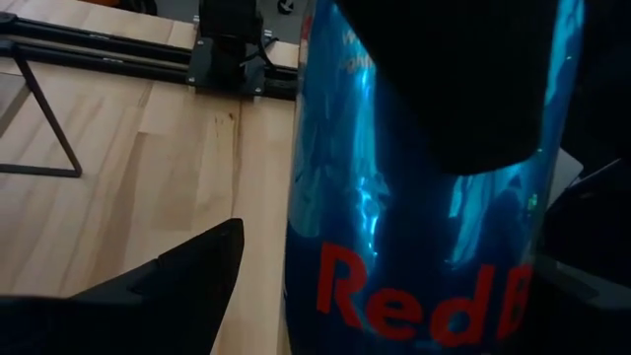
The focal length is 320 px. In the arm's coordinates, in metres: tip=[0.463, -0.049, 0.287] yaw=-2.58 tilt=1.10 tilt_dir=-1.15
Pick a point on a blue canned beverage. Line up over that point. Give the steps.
Blue canned beverage: at (410, 236)
Spot straight below the gripper: below the picture
Offset right in the picture ≈ -0.007 m
Offset up in the picture ≈ -0.032 m, ignoring height (the point only appears above the landing spot because of the viewpoint)
Picture right, in the arm's axes = (cos(yaw), sin(yaw)) = (cos(-2.58), sin(-2.58)) = (-0.846, -0.533)
Picture up, in the arm's axes = (-sin(yaw), cos(yaw)) = (0.533, -0.846)
Move = offset right × picture right + offset up × picture up = -0.007 × (-0.846, -0.533) + (-0.032) × (0.533, -0.846) = (-0.011, 0.031) m
Target = tip + move = (0.463, -0.049) + (-0.011, 0.031) = (0.452, -0.018) m
Length of the move = √((-0.011)² + 0.031²) = 0.033 m
Already lined up (within 0.02 m)? 0.033 ≥ 0.02, so no
